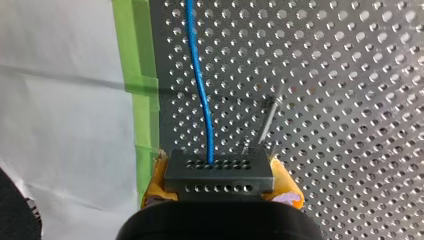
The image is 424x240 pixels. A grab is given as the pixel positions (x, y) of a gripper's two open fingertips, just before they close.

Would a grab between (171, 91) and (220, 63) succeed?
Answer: No

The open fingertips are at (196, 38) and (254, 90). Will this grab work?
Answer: No

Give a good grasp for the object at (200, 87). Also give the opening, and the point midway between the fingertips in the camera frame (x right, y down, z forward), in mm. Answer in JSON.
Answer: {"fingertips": [[161, 49], [221, 100]], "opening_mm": 73, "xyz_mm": [-21, -50, 284]}

